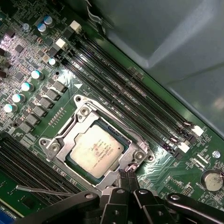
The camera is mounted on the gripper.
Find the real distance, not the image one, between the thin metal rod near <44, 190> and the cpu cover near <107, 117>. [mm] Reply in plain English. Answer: The distance from the thin metal rod near <44, 190> to the cpu cover near <107, 117> is 96 mm.
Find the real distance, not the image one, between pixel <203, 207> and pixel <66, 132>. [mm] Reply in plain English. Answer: The distance from pixel <203, 207> to pixel <66, 132> is 129 mm.
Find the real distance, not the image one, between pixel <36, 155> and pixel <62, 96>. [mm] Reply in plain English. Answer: The distance from pixel <36, 155> to pixel <62, 96> is 65 mm.
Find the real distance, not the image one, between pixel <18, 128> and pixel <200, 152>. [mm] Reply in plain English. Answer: The distance from pixel <18, 128> to pixel <200, 152> is 186 mm.
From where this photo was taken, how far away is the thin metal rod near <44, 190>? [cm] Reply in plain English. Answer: The thin metal rod near <44, 190> appears at a camera distance of 18.3 cm.
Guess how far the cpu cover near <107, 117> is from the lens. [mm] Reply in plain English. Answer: The cpu cover near <107, 117> sits 184 mm from the camera.
